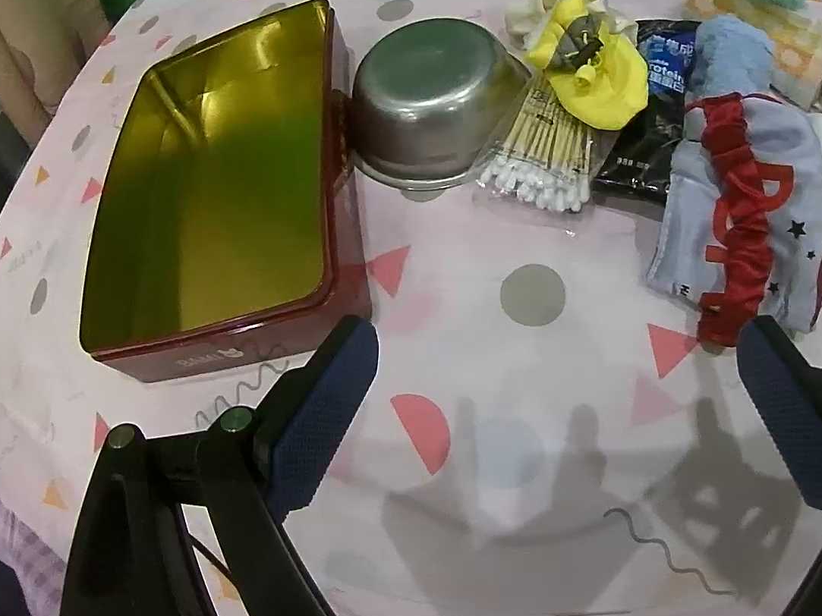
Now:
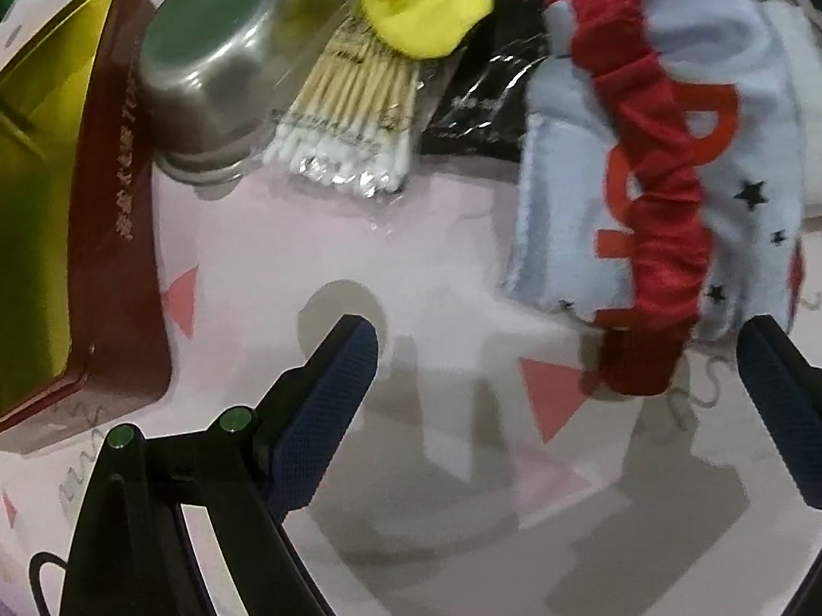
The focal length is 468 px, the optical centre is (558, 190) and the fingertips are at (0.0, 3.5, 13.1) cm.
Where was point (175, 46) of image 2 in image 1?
[403, 84]
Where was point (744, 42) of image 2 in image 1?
[798, 141]
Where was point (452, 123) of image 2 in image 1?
[615, 173]
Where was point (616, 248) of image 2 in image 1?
[716, 256]
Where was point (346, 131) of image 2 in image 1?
[549, 168]
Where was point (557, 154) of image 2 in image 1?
[686, 198]
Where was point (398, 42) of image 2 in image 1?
[582, 116]
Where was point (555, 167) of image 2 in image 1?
[684, 205]
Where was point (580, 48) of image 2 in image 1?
[707, 138]
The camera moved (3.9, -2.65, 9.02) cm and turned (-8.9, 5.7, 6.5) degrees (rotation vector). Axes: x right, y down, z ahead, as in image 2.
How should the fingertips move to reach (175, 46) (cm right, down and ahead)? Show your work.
In image 1: (403, 84)
Lens distortion: too large to triangulate
Depth ≈ 13.9 cm
Right of the camera ≈ -15.9 cm
Down from the camera ≈ -6.0 cm
From the fingertips = (right, down, depth) − fingertips = (-15.9, -6.0, 13.9) − (0.0, 3.5, 13.1) = (-15.9, -9.5, 0.8) cm
Would closing now pinch that exact spot? no
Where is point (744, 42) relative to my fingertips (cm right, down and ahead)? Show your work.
In image 1: (798, 141)
Lens distortion: too large to triangulate
Depth ≈ 12.0 cm
Right of the camera ≈ 5.2 cm
Down from the camera ≈ -4.2 cm
From the fingertips = (right, down, depth) − fingertips = (5.2, -4.2, 12.0) − (0.0, 3.5, 13.1) = (5.2, -7.7, -1.1) cm
Would closing now pinch that exact spot? no
